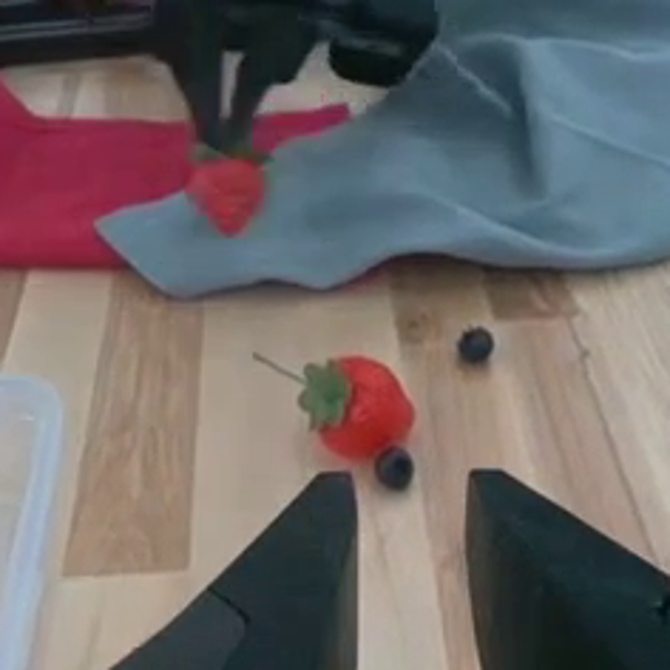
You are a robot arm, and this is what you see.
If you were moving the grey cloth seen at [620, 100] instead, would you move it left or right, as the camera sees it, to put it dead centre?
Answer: Left.
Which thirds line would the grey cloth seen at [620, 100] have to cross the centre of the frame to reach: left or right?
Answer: Left.
